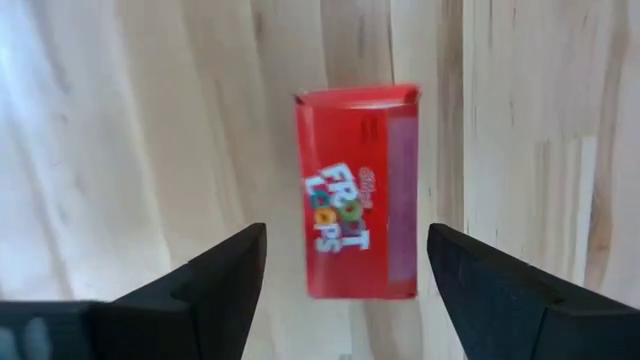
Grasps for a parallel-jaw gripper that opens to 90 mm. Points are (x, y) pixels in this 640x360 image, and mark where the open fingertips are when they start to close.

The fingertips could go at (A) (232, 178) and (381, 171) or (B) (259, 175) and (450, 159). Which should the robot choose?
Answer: B

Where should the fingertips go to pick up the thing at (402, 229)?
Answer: [[280, 185], [430, 180]]

